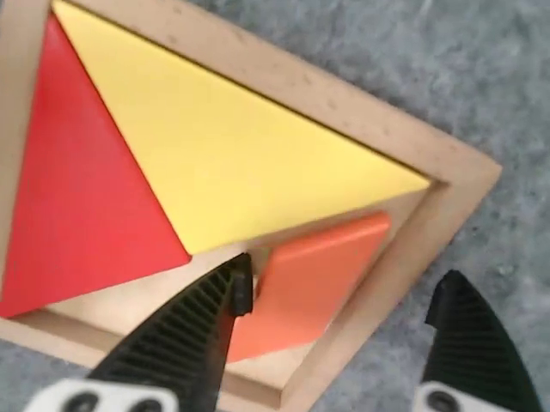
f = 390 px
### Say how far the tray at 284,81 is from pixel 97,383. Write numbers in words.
seven centimetres

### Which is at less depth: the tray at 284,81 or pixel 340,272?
the tray at 284,81

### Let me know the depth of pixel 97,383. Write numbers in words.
seven centimetres

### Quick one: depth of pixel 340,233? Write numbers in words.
eleven centimetres

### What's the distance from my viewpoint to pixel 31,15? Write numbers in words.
nine centimetres

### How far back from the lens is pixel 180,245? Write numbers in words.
twelve centimetres

